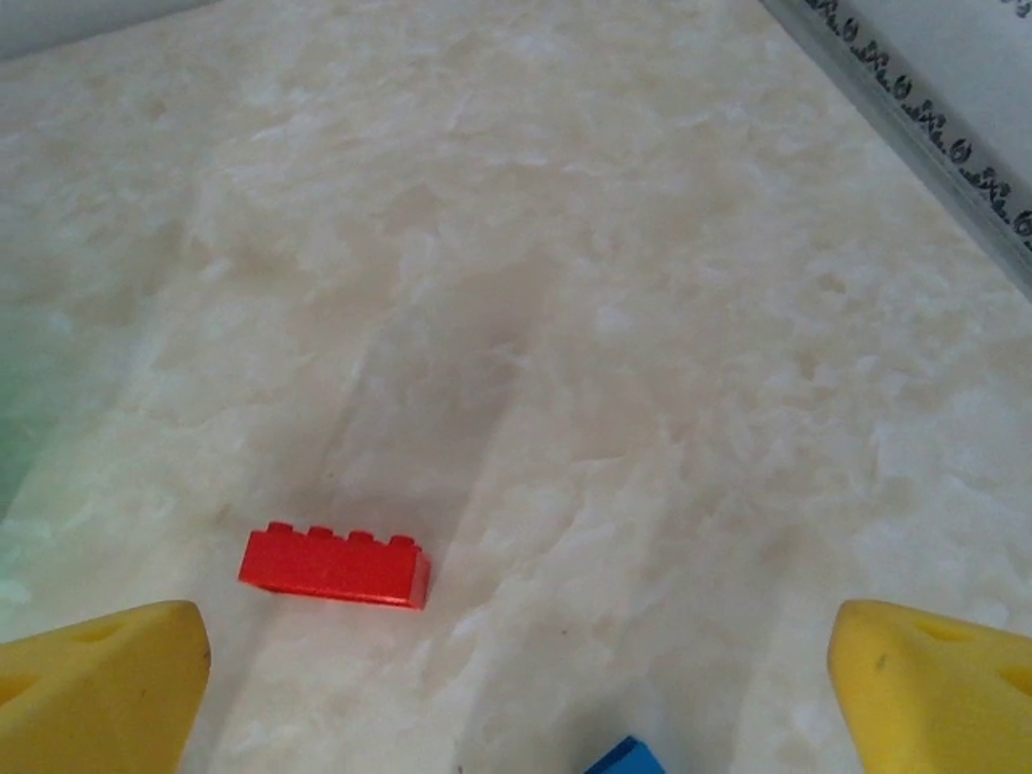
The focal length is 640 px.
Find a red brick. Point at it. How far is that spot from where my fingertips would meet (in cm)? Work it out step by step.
Where the fingertips would meet: at (520, 633), depth ≈ 9.3 cm
Red brick: at (336, 565), depth ≈ 22.9 cm
Ahead = object depth - fingertip depth = 22.9 - 9.3 = 13.6 cm
Right of the fingertips ≈ -6.6 cm
Down from the fingertips ≈ 2.7 cm
Total distance = sqrt(ahead^2 + right^2 + down^2) = sqrt(13.6^2 + (-6.6)^2 + 2.7^2) = 15.4 cm
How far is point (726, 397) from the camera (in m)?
0.286
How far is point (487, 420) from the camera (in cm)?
28.5
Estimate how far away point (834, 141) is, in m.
0.346
